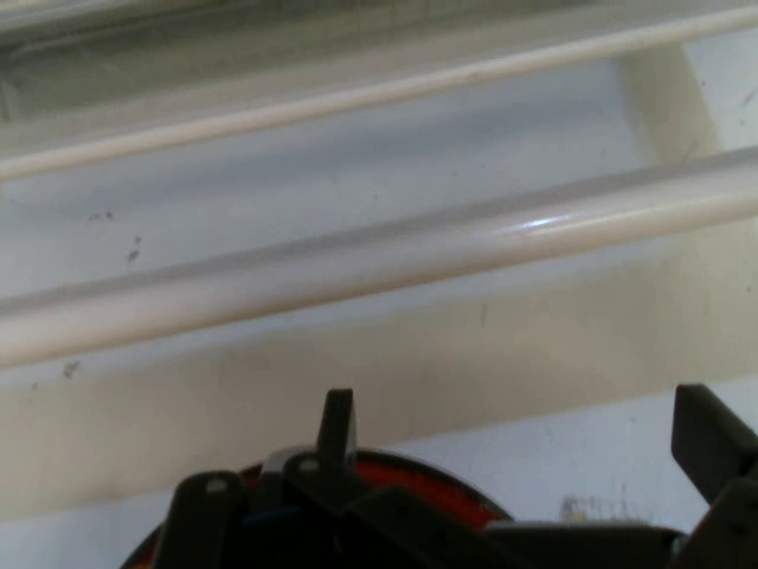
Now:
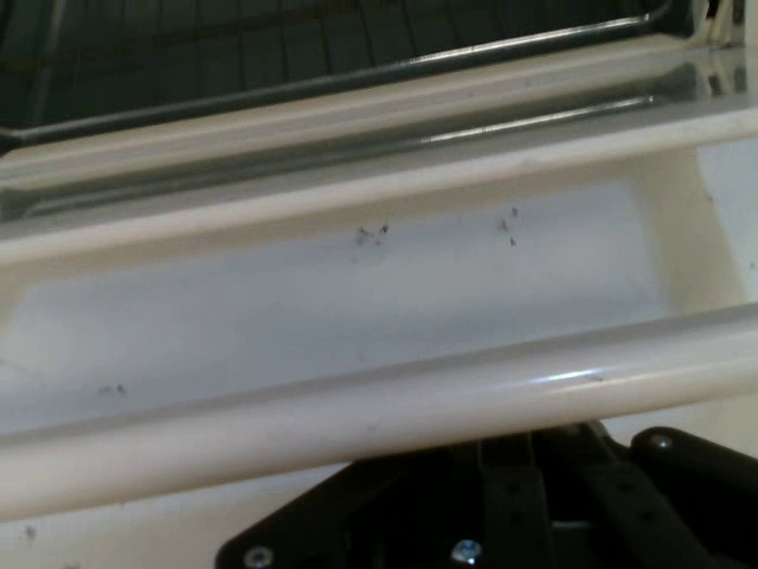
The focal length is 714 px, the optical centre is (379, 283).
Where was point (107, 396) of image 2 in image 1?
[96, 221]
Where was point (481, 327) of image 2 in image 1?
[446, 147]
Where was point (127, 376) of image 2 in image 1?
[114, 203]
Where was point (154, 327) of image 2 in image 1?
[137, 160]
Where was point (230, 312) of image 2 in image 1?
[208, 144]
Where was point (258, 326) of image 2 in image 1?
[236, 155]
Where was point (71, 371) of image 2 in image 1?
[61, 201]
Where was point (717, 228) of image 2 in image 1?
[670, 47]
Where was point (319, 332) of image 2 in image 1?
[294, 158]
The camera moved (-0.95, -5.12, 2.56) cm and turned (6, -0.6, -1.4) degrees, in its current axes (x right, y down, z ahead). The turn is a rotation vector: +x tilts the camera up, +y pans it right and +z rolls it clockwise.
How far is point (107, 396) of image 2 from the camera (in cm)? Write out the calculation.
In image 1: (96, 221)
Lens distortion: small
With the camera's turn undone = (96, 221) rotated by (-6, 0.6, 1.4) degrees = (106, 289)
Parallax in y = 289 - 396 = -107 px
Pixels from centre = 289 - 283 = 6 px
Depth = (focal length * move down - pixels from centre * move ahead) / parallax = (714 * (-5.12) - 6 * 2.56) / (-107) = (-3655.68 - 15.36) / (-107) = -3671.04 / (-107) = 34.3 cm
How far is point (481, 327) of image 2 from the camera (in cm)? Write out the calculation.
In image 1: (446, 147)
Lens distortion: small
With the camera's turn undone = (446, 147) rotated by (-6, 0.6, 1.4) degrees = (455, 225)
Parallax in y = 225 - 327 = -102 px
Pixels from centre = 225 - 283 = -58 px
Depth = (focal length * move down - pixels from centre * move ahead) / parallax = (714 * (-5.12) - (-58) * 2.56) / (-102) = (-3655.68 - (-148.48)) / (-102) = -3507.2 / (-102) = 34.4 cm
